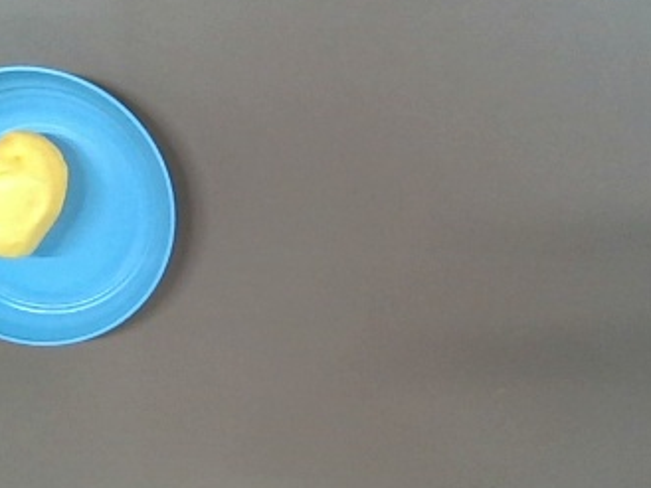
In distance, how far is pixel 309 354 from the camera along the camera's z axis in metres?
0.575

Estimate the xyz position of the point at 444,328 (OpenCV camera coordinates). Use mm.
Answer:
(88, 63, 573)

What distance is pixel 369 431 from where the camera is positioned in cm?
59.1

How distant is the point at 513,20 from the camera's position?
52.4cm

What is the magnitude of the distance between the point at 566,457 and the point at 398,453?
0.131 m

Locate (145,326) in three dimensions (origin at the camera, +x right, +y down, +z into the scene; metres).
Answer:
(-0.135, 0.062, 0.567)

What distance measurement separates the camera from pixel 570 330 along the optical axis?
0.576 metres

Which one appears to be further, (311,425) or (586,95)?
(311,425)

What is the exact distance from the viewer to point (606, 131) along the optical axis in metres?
0.543

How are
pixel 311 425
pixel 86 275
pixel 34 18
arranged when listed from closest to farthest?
pixel 34 18 → pixel 86 275 → pixel 311 425

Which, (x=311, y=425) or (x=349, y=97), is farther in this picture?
(x=311, y=425)

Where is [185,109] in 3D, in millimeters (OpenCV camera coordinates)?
(-98, -93, 530)

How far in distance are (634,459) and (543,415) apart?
0.270ft

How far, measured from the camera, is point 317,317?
1.864 feet

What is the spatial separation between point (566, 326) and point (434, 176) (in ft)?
0.500

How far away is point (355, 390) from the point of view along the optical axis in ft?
1.913

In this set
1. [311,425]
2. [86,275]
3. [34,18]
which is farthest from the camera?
[311,425]

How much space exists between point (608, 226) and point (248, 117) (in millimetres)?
269

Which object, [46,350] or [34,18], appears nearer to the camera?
[34,18]

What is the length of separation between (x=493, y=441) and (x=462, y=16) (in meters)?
0.317

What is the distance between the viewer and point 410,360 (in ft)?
1.898

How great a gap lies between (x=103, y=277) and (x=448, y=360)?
0.262 meters

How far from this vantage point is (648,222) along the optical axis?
55.9 cm
